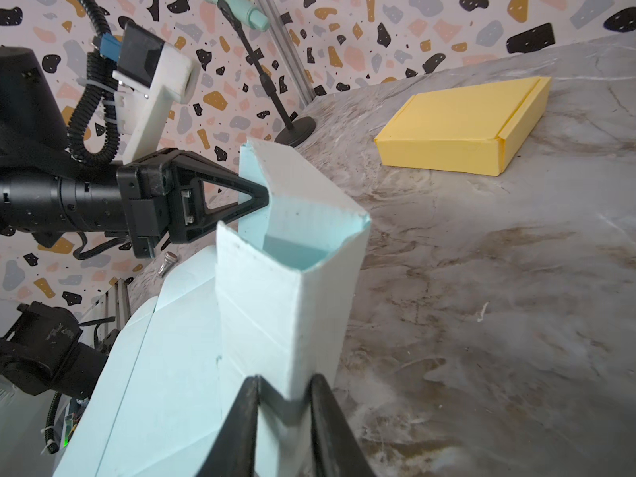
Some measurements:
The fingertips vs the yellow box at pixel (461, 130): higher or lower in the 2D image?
lower
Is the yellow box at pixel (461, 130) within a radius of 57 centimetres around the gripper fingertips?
yes
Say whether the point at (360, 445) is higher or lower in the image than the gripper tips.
lower
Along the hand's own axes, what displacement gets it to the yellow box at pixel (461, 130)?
20.0 centimetres to the right, then 5.1 centimetres up, then 25.0 centimetres forward
